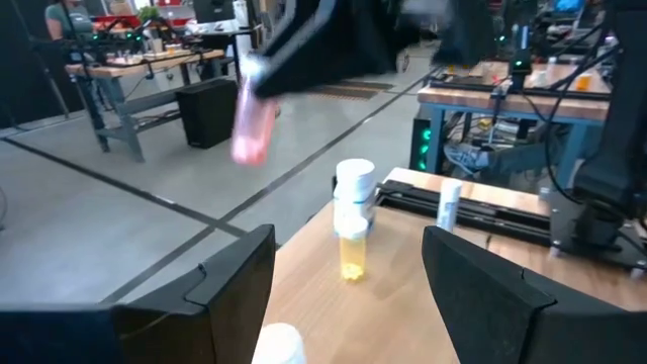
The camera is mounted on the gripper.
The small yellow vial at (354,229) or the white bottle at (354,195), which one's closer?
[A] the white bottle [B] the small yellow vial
B
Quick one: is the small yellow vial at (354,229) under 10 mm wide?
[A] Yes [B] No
B
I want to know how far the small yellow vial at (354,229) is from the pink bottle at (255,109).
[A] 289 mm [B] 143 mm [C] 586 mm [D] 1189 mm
B
